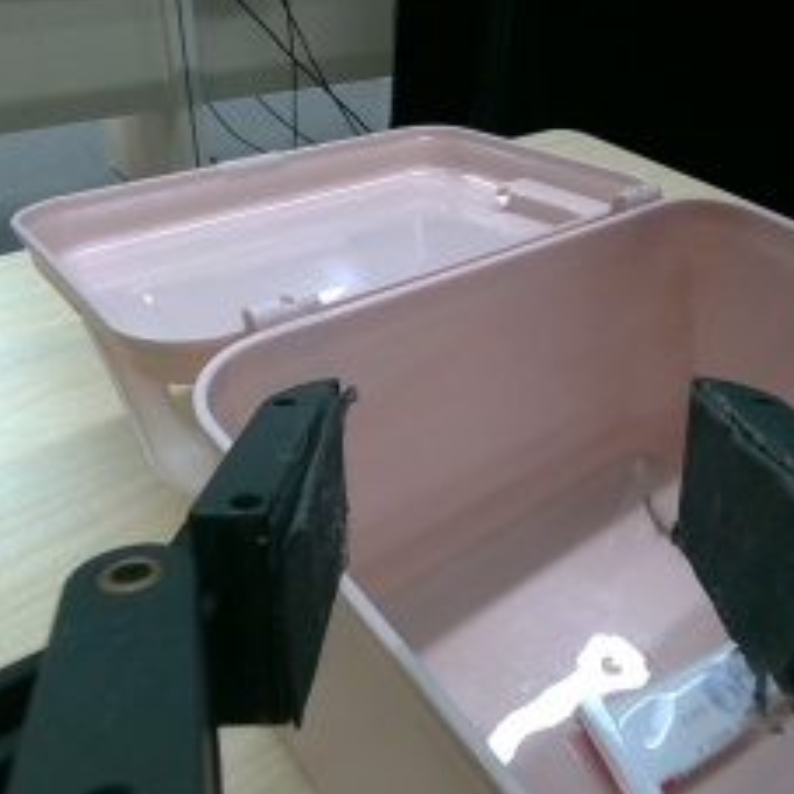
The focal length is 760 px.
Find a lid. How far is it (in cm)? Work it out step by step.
Position in the image: (201, 253)
Edges: (56, 289), (625, 175)
Apparent size = √((625 - 56)² + (289 - 175)²) = 580 px
Actual size ≈ 22.5 cm
Distance = focal length × actual size / apparent size = 760 × 22.5 / 580 = 29.5 cm
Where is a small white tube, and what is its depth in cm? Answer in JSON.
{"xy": [659, 725], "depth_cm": 24.8}
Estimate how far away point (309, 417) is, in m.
0.09
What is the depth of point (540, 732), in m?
0.25
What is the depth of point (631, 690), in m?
0.26
